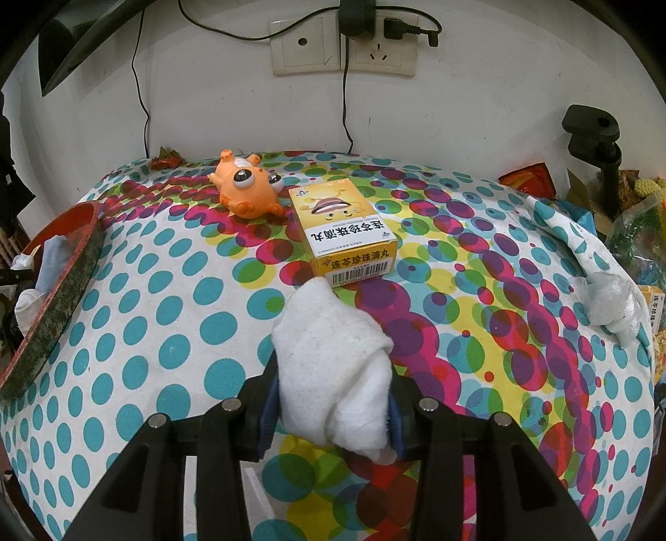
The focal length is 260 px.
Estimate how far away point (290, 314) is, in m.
0.103
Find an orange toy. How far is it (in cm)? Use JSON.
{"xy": [246, 192], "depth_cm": 18.5}
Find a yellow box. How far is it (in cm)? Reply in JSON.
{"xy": [341, 229], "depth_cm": 15.2}
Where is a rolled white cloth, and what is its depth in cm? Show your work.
Location: (333, 366)
Endpoints: (278, 373), (392, 369)
Span in the image = √((392 - 278)² + (373 - 369)²) = 114 px
Physical span ≈ 4.1 cm
Distance = focal length × physical span / span in the image = 260 × 4.1 / 114 = 9.4 cm
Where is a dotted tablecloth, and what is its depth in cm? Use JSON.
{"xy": [166, 333], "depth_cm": 14.3}
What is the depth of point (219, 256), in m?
0.187
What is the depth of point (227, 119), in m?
0.290
